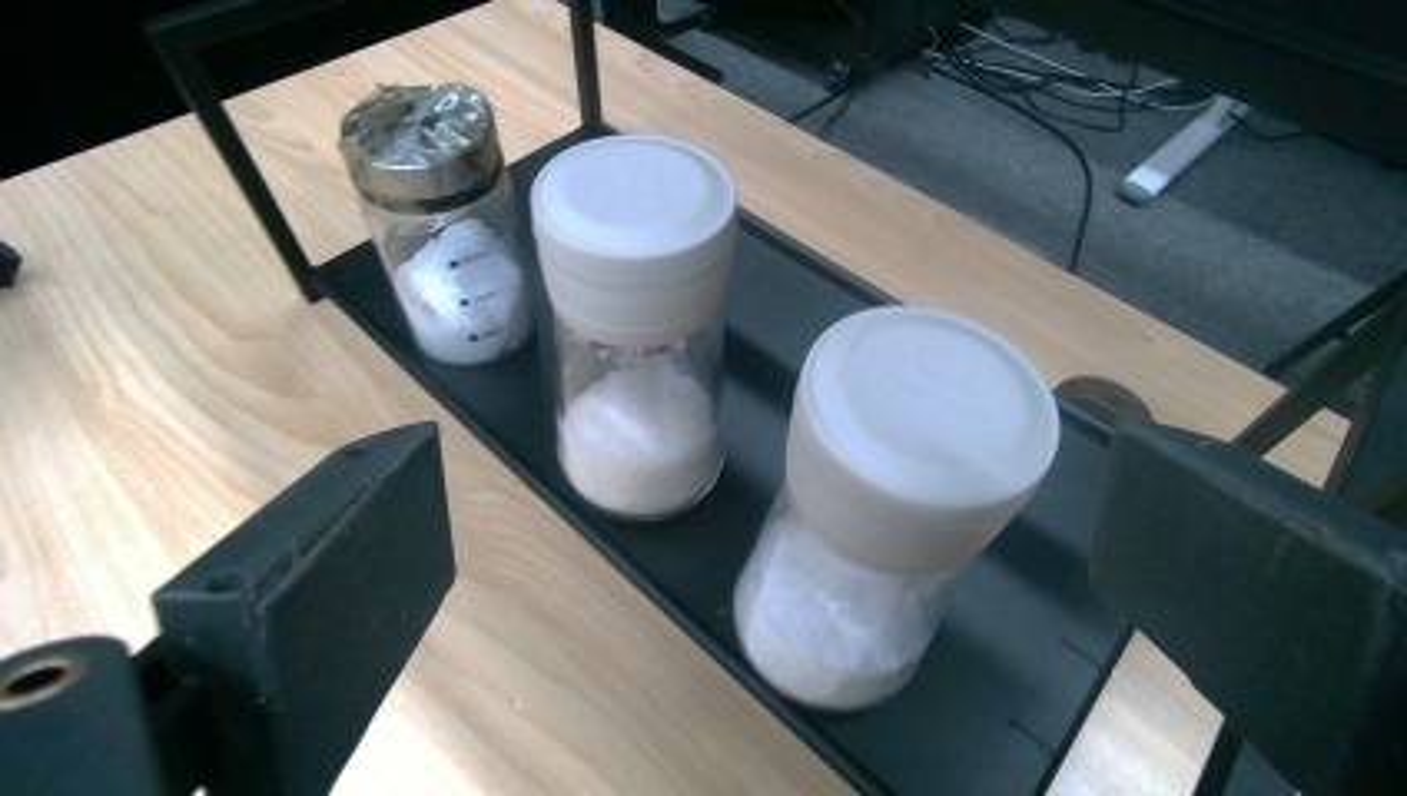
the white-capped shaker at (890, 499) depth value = 15.1 cm
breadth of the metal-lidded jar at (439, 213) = 5.5 cm
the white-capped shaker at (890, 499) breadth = 5.2 cm
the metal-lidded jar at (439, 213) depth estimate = 27.3 cm
